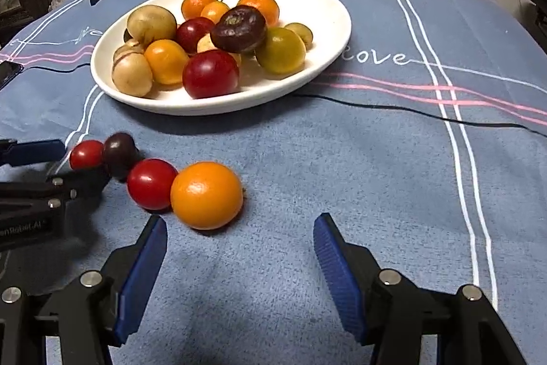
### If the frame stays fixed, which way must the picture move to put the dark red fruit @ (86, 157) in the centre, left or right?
right

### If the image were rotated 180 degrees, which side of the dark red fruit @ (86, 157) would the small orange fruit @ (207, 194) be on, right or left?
left

